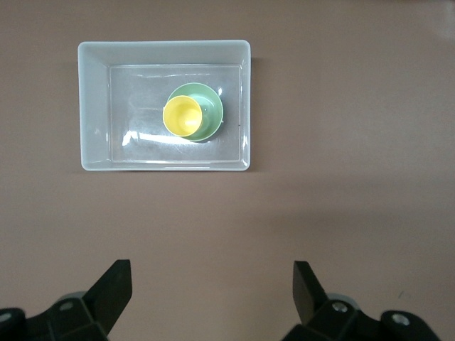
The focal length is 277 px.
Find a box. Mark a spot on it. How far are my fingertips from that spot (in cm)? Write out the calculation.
Where the fingertips would meet: pixel (212, 277), depth ≈ 16.4 cm
Box: pixel (92, 107), depth ≈ 55.4 cm
Forward = object depth - fingertip depth = 55.4 - 16.4 = 39.0 cm
Right of the fingertips ≈ -26.7 cm
Down from the fingertips ≈ -19.6 cm
Distance = √(forward² + right² + down²) = √(39.0² + (-26.7)² + (-19.6)²) = 51.2 cm
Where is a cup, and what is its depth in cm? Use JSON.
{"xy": [182, 115], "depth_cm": 54.4}
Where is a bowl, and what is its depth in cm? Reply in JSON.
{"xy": [212, 107], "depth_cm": 59.2}
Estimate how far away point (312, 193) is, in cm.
61.8
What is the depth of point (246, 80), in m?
0.527
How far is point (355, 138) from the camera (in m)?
0.612
